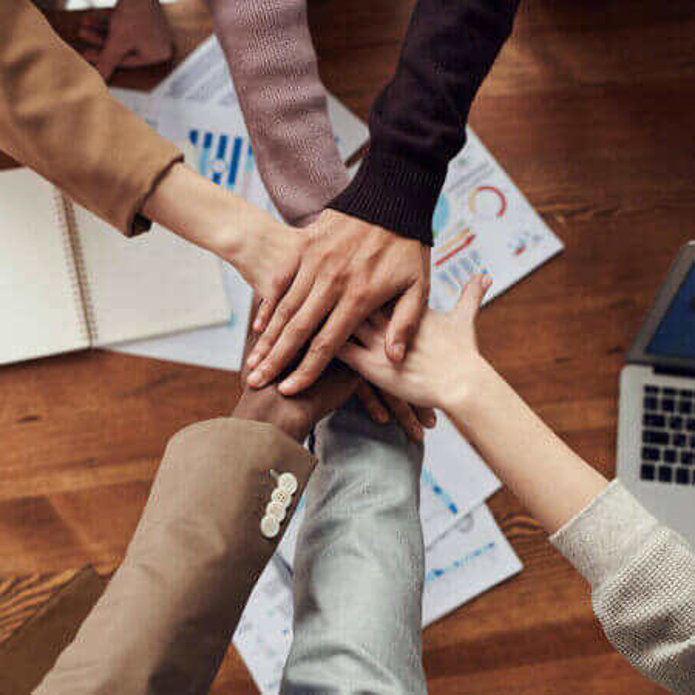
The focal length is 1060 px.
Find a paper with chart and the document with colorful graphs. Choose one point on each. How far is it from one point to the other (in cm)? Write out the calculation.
Paper with chart: at (223, 173), depth ~ 124.2 cm
Document with colorful graphs: at (484, 229), depth ~ 125.8 cm
Difference in the image plane ~ 31.3 cm
Depth difference = 125.8 - 124.2 = 1.6 cm
Straight-line distance = sqrt(difference in the image plane**2 + depth difference**2) = sqrt(31.3**2 + 1.6**2) = 31.3 cm
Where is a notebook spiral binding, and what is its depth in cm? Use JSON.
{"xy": [76, 267], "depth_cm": 120.2}
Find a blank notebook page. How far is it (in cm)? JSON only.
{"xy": [147, 281], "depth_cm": 121.4}
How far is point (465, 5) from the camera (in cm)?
104.8
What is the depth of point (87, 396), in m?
1.206
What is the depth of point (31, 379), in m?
1.201
